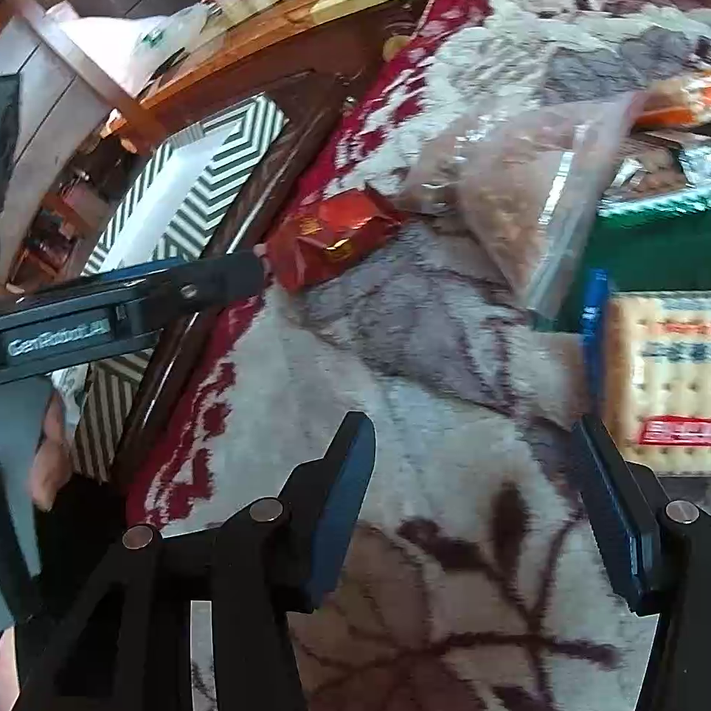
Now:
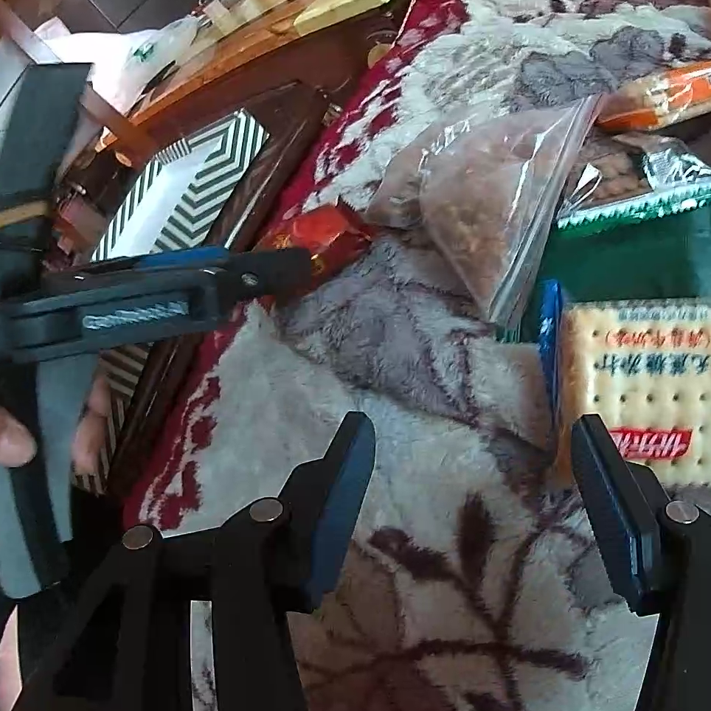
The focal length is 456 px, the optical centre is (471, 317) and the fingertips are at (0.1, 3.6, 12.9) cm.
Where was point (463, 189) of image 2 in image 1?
[502, 177]
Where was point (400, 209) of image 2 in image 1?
[432, 195]
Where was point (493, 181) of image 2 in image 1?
[533, 171]
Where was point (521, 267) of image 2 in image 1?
[561, 256]
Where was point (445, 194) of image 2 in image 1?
[483, 182]
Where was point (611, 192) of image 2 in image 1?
[651, 185]
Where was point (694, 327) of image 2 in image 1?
out of view
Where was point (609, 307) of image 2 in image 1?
[655, 297]
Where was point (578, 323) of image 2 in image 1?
[625, 311]
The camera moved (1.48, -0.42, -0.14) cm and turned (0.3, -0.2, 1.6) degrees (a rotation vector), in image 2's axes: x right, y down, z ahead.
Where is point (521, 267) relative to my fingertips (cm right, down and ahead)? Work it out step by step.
Same point in image 1: (561, 256)
Lens distortion: small
Corrected for the turn = (561, 256) rotated by (-0.3, 0.2, -1.6) degrees = (561, 256)
Parallax in x = 561 - 521 = 40 px
Pixels from centre = 561 - 471 = 90 px
Depth = (focal length × move right - pixels from centre × move ahead) / parallax = (456 × 1.48 - 90 × (-0.14)) / 40 = (674.88 - (-12.6)) / 40 = 687.48 / 40 = 17.2 cm
Right of the camera = (x - centre x) × depth / focal length = (521 - 471) × 17.2 / 456 = 1.9 cm
Down from the camera = (y - centre y) × depth / focal length = (267 - 317) × 17.2 / 456 = -1.9 cm
From the fingertips = (right, down, depth) - fingertips = (1.9, -1.9, 17.2) - (0.1, 3.6, 12.9) = (1.8, -5.5, 4.3) cm
Would closing now pinch that exact spot? no
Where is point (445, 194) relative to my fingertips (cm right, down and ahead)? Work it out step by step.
Same point in image 1: (483, 182)
Lens distortion: small
Corrected for the turn = (483, 182) rotated by (-0.3, 0.2, -1.6) degrees = (481, 184)
Parallax in x = 481 - 445 = 36 px
Pixels from centre = 481 - 471 = 10 px
Depth = (focal length × move right - pixels from centre × move ahead) / parallax = (456 × 1.48 - 10 × (-0.14)) / 36 = (674.88 - (-1.4)) / 36 = 676.28 / 36 = 18.8 cm
Right of the camera = (x - centre x) × depth / focal length = (445 - 471) × 18.8 / 456 = -1.1 cm
Down from the camera = (y - centre y) × depth / focal length = (194 - 317) × 18.8 / 456 = -5.1 cm
From the fingertips = (right, down, depth) - fingertips = (-1.1, -5.1, 18.8) - (0.1, 3.6, 12.9) = (-1.2, -8.7, 5.9) cm
Would closing now pinch that exact spot? no
